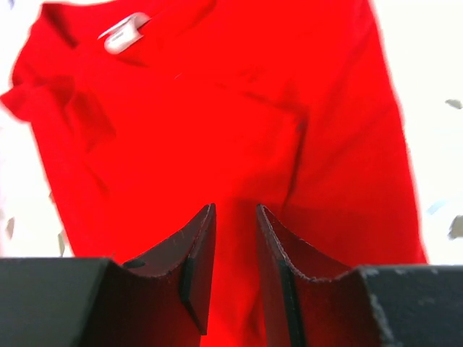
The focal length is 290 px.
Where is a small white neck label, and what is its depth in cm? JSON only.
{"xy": [124, 34], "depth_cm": 17.4}
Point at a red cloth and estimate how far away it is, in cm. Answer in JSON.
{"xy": [243, 103], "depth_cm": 15.9}
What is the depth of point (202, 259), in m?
0.093
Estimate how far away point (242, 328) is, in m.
0.166
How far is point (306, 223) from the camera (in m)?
0.156
